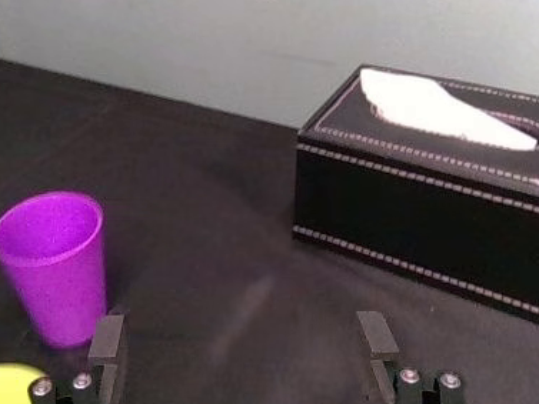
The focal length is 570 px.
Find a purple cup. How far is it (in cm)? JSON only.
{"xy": [47, 240], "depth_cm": 37.0}
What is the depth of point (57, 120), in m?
0.609
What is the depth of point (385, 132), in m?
0.375
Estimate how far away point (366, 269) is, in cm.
40.0
